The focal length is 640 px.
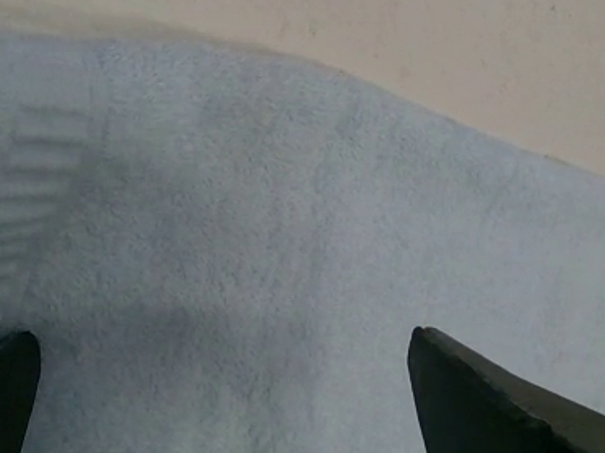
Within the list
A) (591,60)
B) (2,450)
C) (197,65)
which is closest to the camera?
(2,450)

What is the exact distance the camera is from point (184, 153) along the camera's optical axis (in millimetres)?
174

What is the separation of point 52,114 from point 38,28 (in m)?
0.020

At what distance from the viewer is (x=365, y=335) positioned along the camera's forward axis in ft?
0.788

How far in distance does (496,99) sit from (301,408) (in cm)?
16.1

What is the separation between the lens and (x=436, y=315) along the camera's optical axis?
0.274m

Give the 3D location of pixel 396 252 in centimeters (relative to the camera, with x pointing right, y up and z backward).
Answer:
(3.5, -1.0, -24.6)

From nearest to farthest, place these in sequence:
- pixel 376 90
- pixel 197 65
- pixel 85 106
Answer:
pixel 85 106 → pixel 197 65 → pixel 376 90

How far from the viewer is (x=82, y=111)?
0.151 m

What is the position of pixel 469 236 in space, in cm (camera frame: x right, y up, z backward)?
(7.3, -0.4, -28.4)

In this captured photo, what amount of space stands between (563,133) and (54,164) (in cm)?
27.4

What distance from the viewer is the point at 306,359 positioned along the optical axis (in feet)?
0.717

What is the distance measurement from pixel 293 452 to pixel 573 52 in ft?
0.810

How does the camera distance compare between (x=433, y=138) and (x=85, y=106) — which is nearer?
(x=85, y=106)

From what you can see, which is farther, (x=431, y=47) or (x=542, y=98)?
(x=542, y=98)

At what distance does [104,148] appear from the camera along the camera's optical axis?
0.515 ft

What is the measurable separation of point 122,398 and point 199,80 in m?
0.090

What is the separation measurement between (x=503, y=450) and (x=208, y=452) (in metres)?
0.118

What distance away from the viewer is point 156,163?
168mm

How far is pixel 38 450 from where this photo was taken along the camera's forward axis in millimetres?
152

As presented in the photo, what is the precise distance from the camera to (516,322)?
0.329 meters

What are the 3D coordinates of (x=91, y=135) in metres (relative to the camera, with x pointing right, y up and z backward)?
(-0.052, 0.023, -0.154)

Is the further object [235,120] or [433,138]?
[433,138]
